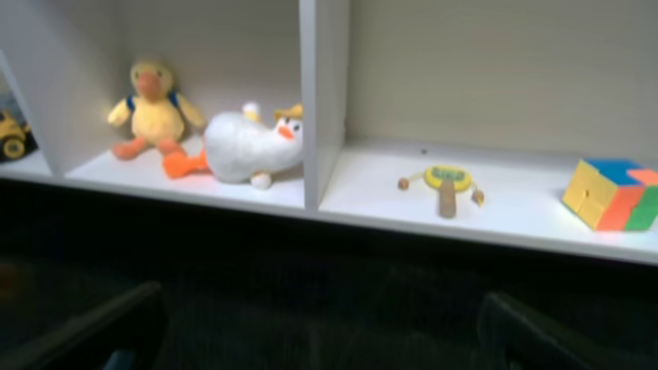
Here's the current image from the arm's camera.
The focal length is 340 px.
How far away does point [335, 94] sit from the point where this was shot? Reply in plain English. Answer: In this image, the depth of point [335, 94] is roughly 15.1 inches.
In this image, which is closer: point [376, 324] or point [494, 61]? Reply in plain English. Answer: Of point [376, 324] and point [494, 61], the lower depth value goes to point [376, 324].
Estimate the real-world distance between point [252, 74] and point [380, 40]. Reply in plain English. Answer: As the crow flies, point [252, 74] to point [380, 40] is 6.9 inches.
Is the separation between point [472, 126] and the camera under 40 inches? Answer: Yep
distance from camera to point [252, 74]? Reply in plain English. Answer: Relative to the camera, point [252, 74] sits at a depth of 17.8 inches.
